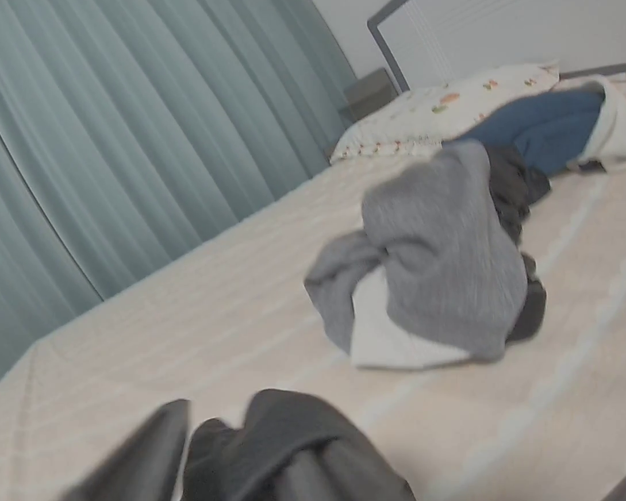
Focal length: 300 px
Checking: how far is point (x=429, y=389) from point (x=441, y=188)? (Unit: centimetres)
The distance is about 15.5 centimetres.
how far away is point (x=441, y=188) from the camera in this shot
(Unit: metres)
I'd estimate 0.251 metres.
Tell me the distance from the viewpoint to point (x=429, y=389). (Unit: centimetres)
The camera is 20.7 centimetres from point (x=429, y=389).
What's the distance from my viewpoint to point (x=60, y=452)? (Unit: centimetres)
Point (x=60, y=452) sits about 24.6 centimetres away.
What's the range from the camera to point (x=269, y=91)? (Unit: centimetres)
Approximately 133.5 centimetres.
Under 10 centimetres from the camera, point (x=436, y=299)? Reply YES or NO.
NO
